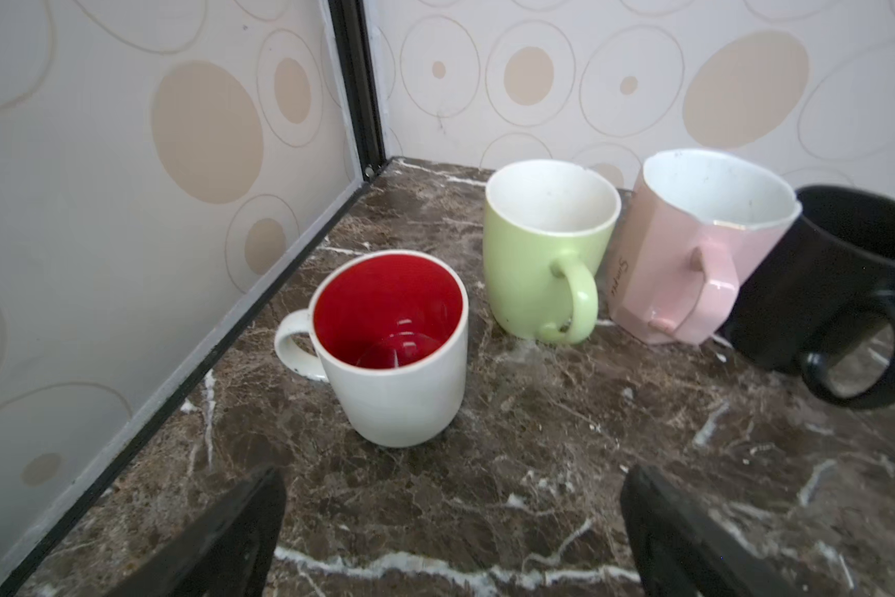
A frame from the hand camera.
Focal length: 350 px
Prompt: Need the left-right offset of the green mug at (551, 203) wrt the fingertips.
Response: Right by 75 mm.

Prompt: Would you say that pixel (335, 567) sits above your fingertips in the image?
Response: No.

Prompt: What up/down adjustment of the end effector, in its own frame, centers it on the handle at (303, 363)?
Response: Down by 52 mm.

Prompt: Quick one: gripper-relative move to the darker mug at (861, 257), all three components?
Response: Right by 222 mm, up by 18 mm, forward by 109 mm.

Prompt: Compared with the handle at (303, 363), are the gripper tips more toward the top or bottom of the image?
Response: Bottom.

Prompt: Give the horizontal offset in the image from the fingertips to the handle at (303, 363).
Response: Left by 93 mm.

